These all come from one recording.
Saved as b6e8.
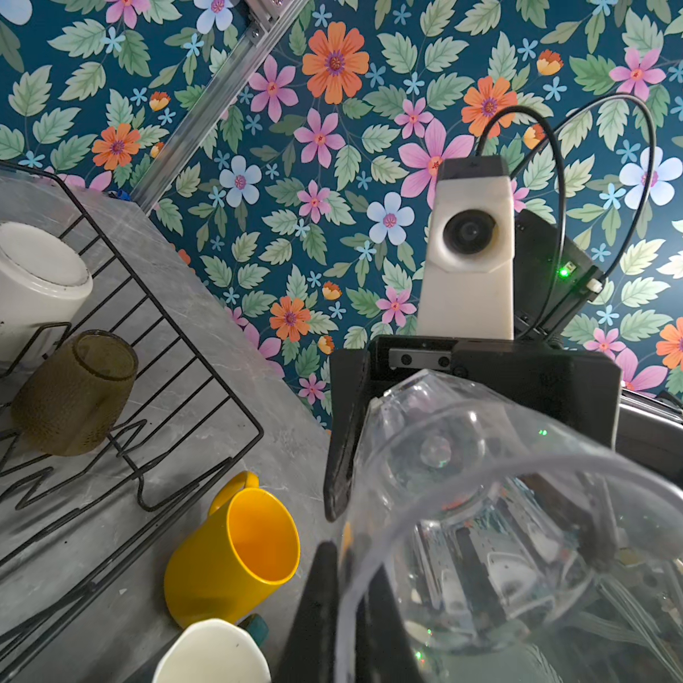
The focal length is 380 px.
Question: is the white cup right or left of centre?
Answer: Left.

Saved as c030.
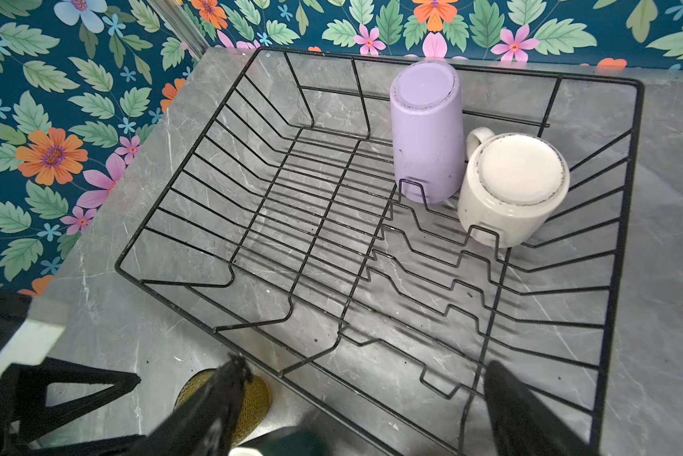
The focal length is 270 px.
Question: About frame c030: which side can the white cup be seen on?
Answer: Right.

